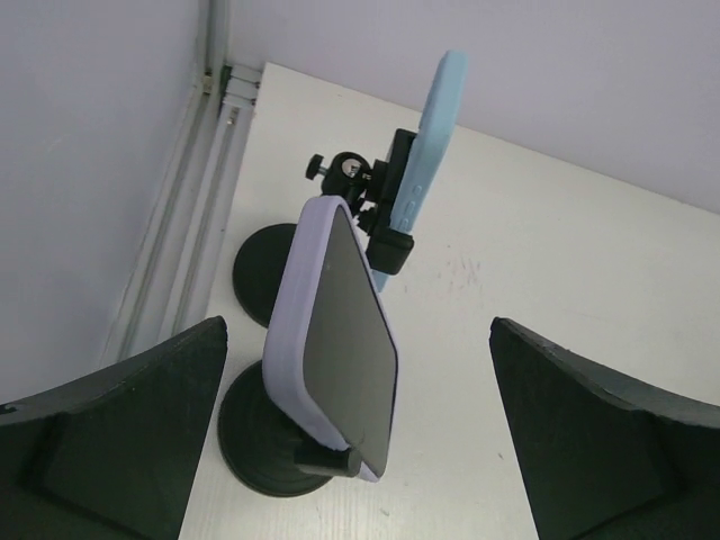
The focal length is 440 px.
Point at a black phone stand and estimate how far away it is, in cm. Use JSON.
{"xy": [266, 449], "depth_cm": 33.9}
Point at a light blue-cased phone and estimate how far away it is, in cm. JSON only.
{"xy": [439, 118], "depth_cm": 19.3}
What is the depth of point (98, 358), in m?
0.361
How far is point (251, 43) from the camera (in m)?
0.524
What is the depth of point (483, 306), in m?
0.492
